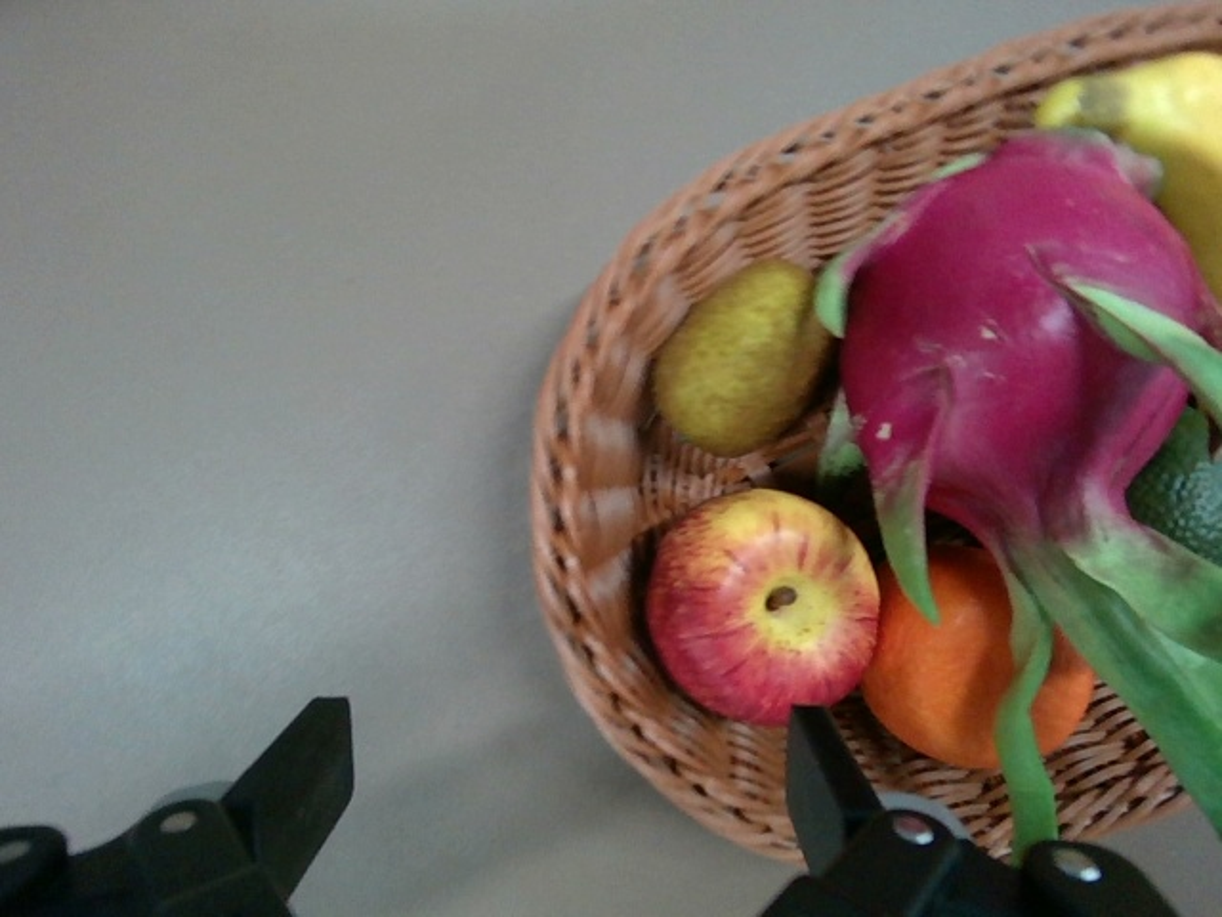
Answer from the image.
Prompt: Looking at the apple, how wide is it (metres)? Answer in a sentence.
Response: My estimate is 0.070 meters.

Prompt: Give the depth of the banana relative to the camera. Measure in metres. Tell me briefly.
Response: Around 0.240 meters.

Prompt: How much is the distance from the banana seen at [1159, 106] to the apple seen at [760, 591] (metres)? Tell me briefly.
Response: Best guess: 0.207 meters.

